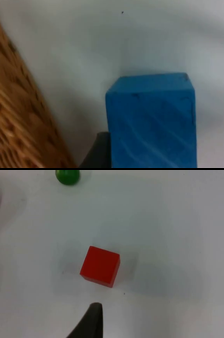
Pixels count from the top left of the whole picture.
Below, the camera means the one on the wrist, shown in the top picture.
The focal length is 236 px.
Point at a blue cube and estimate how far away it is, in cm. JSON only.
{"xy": [151, 120], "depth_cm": 12.7}
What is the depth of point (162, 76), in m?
0.159
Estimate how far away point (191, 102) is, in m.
0.120
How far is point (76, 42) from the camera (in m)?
0.179
